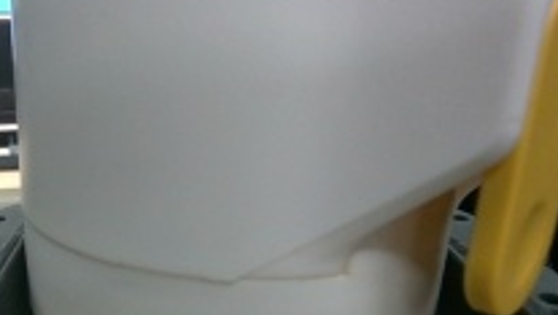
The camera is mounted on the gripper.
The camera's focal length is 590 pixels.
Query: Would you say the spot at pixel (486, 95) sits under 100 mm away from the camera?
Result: Yes.
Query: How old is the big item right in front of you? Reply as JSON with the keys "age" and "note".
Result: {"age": null, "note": "I can't tell its age from a photo."}
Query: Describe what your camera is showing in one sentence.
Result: A large, smooth white object with a seam near its bottom fills most of the close-up view, with a yellow piece at the right and dark, blurry things behind.
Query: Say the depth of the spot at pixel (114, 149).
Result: 59 mm.
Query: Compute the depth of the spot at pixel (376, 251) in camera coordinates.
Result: 64 mm.
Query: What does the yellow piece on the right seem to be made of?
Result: Probably plastic.
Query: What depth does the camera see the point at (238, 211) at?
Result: 58 mm.
